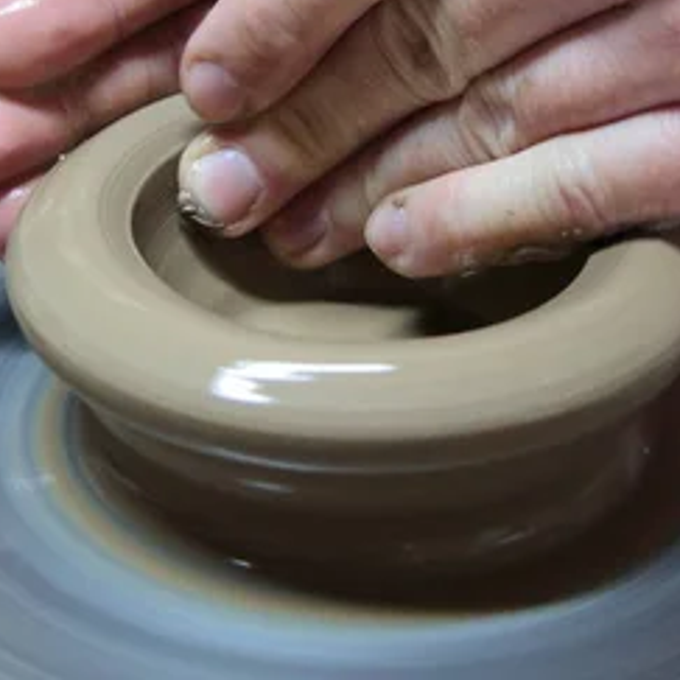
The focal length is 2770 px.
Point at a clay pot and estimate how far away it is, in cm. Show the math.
Pixel: (345, 373)
Edge pixels: (15, 306), (647, 435)
Span in pixels = √((647 - 15)² + (435 - 306)²) = 645 px
True span ≈ 12.2 cm
Distance from the camera = focal length · true span / span in pixels = 2770 · 12.2 / 645 = 52.4 cm
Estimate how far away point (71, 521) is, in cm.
54.7
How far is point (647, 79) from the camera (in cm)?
53.9
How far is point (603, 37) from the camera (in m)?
0.542
